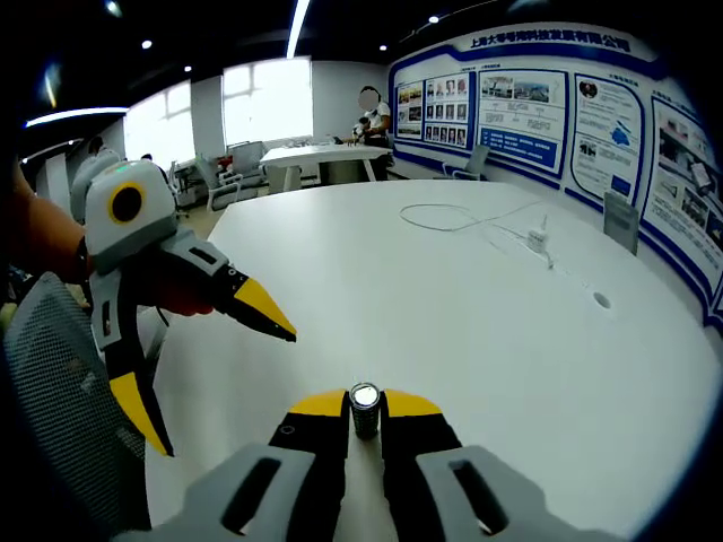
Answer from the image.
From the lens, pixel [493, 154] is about 82.1 inches away.
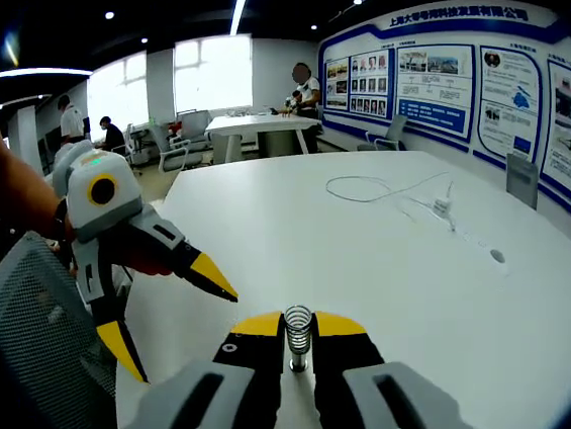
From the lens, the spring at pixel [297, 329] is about 4.3 inches away.
